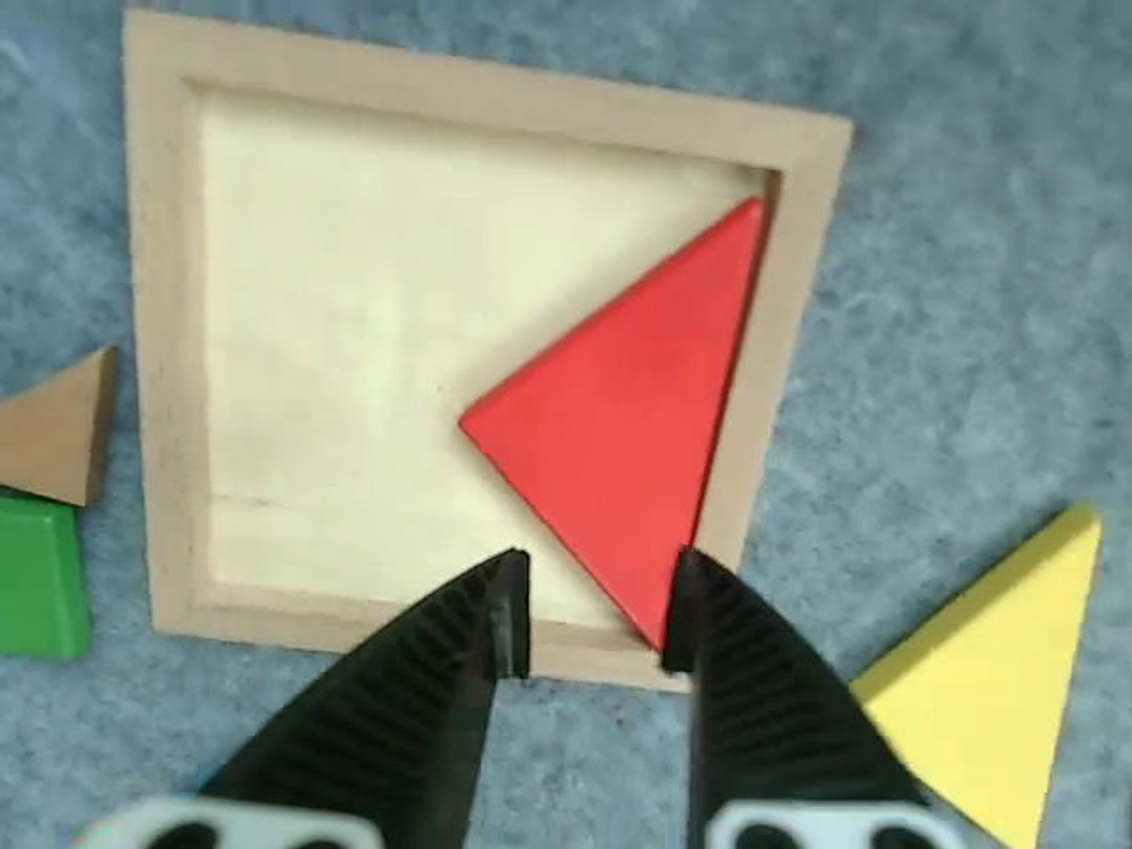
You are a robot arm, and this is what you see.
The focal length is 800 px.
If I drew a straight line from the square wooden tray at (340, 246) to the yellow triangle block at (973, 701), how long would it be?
roughly 0.161 m
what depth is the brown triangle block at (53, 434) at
roughly 0.152 m
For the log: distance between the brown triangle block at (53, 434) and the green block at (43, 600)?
roughly 0.038 m
